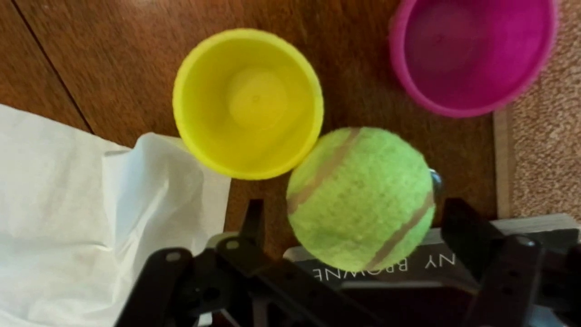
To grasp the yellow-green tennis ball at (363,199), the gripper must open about 5.6 centimetres.
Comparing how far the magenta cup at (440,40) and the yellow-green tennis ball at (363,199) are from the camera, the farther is the magenta cup.
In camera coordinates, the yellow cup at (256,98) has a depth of 16.0 centimetres.
